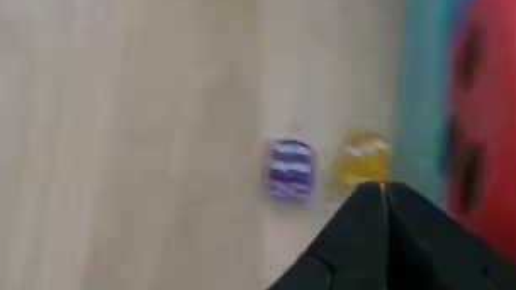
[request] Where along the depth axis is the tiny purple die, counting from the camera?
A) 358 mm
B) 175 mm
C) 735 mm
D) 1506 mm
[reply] B) 175 mm
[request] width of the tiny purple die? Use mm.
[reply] 14 mm
